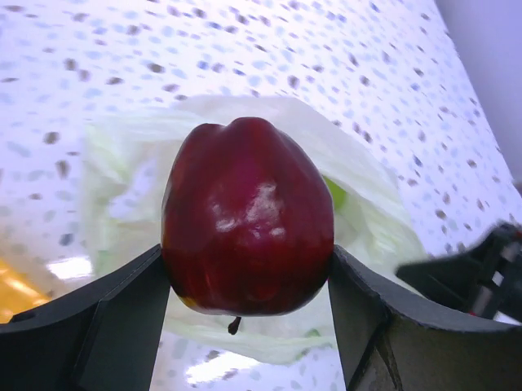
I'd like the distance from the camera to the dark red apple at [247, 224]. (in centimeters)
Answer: 11.2cm
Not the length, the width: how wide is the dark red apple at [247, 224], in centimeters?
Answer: 6.9cm
